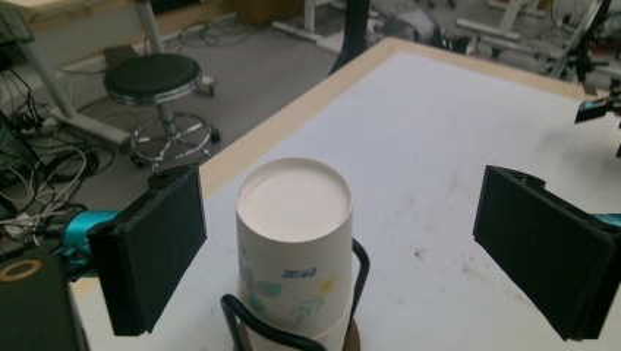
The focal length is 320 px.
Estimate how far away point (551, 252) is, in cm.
7.2
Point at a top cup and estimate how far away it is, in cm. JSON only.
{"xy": [295, 220], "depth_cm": 13.4}
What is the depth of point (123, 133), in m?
1.427
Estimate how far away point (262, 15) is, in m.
2.448
